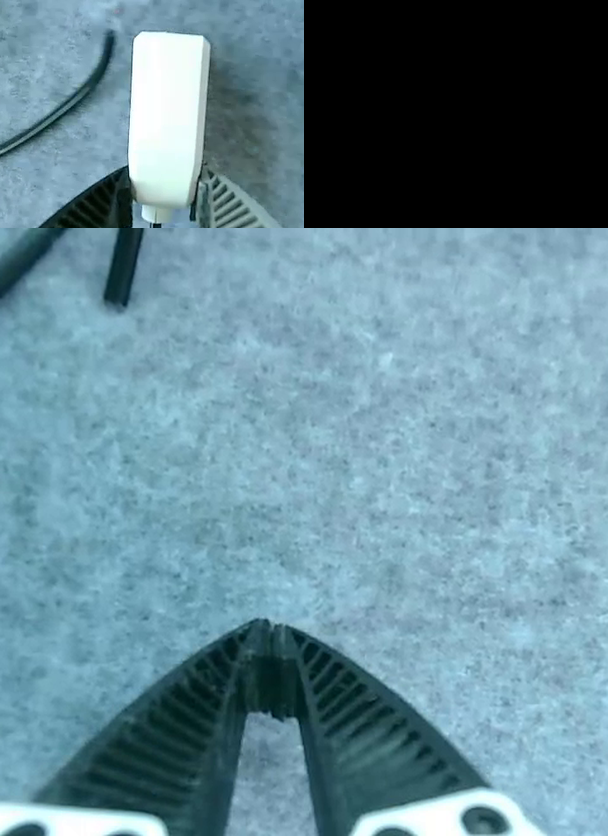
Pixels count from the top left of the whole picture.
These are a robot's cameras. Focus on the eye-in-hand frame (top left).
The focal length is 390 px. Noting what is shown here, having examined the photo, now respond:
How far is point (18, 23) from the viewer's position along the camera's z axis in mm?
159

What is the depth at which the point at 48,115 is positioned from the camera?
161 millimetres

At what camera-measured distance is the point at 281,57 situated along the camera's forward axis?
0.415 ft

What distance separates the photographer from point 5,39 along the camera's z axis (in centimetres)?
16.2

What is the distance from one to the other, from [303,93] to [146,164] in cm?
5.6

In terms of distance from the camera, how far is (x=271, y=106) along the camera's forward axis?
130 mm

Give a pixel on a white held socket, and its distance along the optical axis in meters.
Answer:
(170, 103), 0.112 meters

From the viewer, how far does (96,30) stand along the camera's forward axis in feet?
0.485

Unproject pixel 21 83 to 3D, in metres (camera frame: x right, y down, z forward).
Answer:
(-0.053, -0.013, 0.163)

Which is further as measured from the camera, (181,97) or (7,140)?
(7,140)

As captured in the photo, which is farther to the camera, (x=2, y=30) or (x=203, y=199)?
(x=2, y=30)

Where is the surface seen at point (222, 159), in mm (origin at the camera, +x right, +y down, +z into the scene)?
(25, 16, 139)

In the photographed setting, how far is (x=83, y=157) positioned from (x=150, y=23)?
0.194 feet

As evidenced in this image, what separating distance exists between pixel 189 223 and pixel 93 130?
5.2 cm

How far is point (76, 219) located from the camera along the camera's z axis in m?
0.101

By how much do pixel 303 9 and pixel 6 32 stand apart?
113 mm

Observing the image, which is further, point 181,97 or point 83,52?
point 83,52

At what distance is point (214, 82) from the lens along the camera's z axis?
5.33 inches
